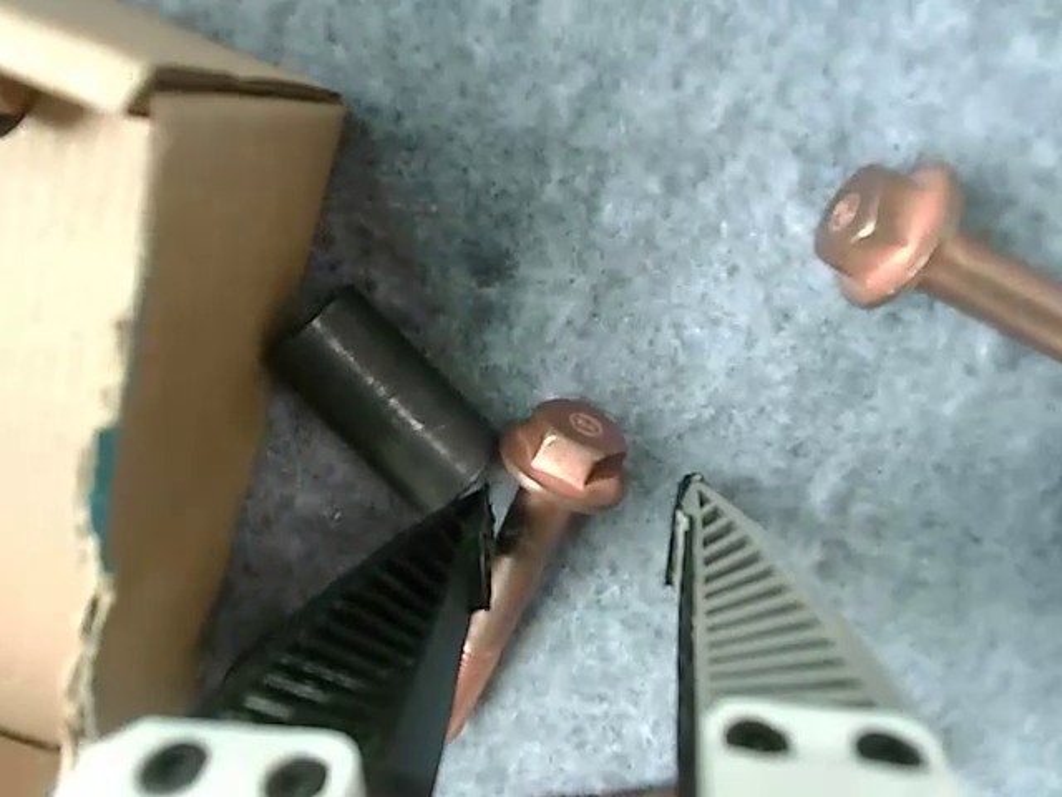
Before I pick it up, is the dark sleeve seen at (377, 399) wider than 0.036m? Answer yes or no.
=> no
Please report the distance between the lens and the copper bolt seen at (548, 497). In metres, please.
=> It's 0.115m away.
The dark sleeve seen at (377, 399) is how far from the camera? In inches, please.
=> Roughly 4.4in.
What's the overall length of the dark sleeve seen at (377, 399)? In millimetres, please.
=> About 34mm, I think.
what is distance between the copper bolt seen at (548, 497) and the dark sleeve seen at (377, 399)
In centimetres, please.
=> Close to 3.0cm.
